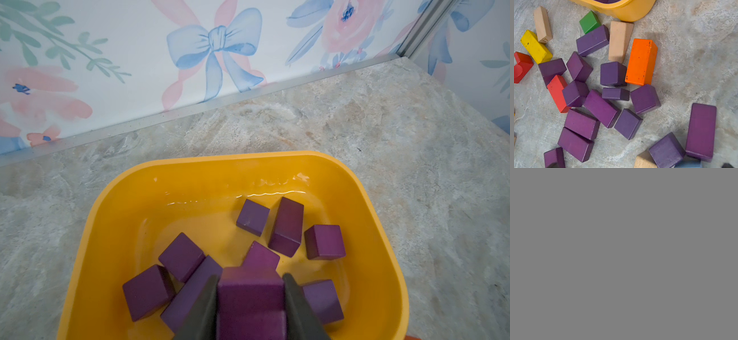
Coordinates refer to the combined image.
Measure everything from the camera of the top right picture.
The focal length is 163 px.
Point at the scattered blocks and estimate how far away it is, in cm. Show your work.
Location: (602, 107)
Edge pixels: (586, 96), (616, 120)
Apparent size = sqrt((616 - 586)^2 + (120 - 96)^2) = 38 px
Physical size: about 6.5 cm
Distance = focal length * physical size / apparent size = 163 * 6.5 / 38 = 27.9 cm
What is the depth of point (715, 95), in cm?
22.1
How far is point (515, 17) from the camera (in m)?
0.413
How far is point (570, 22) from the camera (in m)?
0.341
